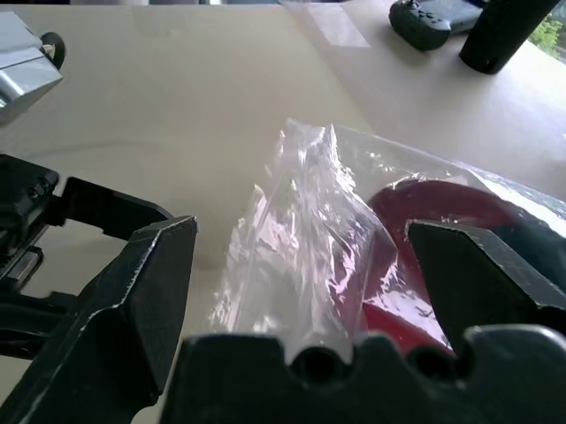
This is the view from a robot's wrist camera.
Question: Work out how far the point at (423, 269) is from the camera's viewpoint. Roughly is fine.
Answer: Around 98 mm.

Question: please estimate depth for the point at (187, 252)
Roughly is fine.
Answer: Estimated at 99 mm.

Question: What's the as-the-crow-flies distance from the point at (143, 255) to the point at (423, 269)? Roughly is fine.
Answer: Roughly 73 mm.

Question: Tell me the depth offset from the point at (143, 255) to the point at (26, 271). Roughly is fine.
Answer: 72 mm.

